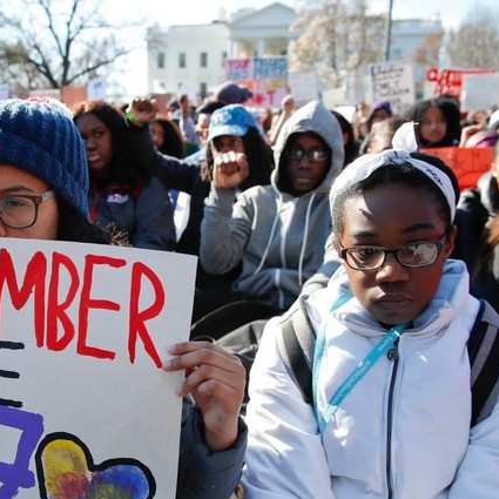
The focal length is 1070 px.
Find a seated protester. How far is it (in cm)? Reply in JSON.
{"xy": [275, 213], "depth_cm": 275.7}
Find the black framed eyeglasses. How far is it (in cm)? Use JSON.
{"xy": [400, 255], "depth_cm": 152.3}
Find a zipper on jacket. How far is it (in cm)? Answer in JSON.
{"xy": [392, 389], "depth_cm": 149.9}
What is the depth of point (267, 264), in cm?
271.0
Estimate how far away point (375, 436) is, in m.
1.491
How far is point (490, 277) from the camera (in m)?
2.058
